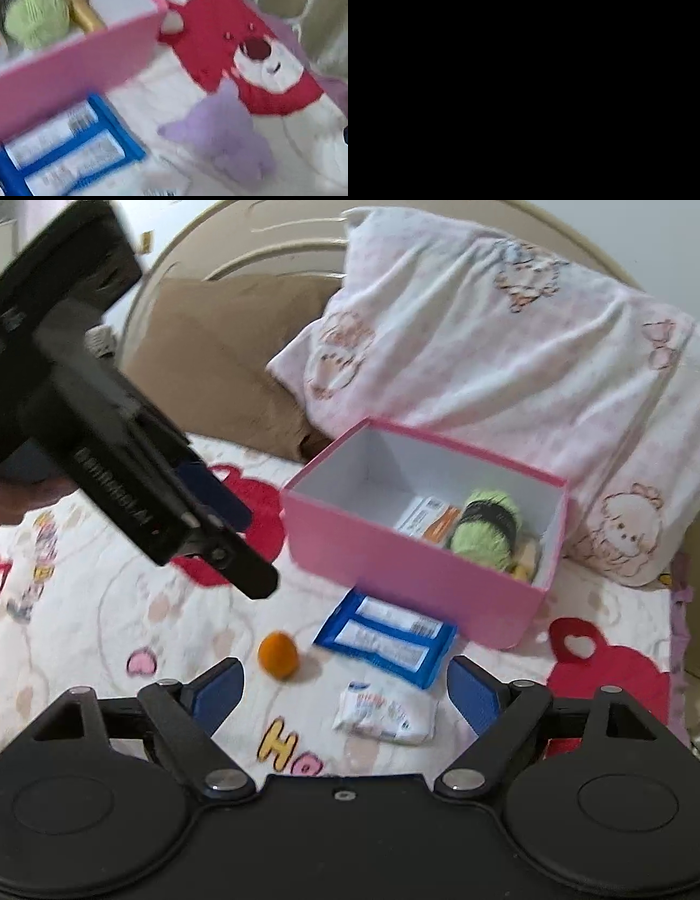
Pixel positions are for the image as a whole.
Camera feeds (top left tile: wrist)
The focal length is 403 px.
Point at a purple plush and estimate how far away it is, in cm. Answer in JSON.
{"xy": [225, 138], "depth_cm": 38.5}
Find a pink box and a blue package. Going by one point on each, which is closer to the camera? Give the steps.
Pink box: pixel (16, 103), depth ≈ 31.7 cm
Blue package: pixel (64, 157), depth ≈ 35.6 cm
Comparison: 31.7 < 35.6
Closer: pink box
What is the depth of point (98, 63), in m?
0.351
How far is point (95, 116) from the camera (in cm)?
37.7
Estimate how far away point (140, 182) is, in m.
0.370
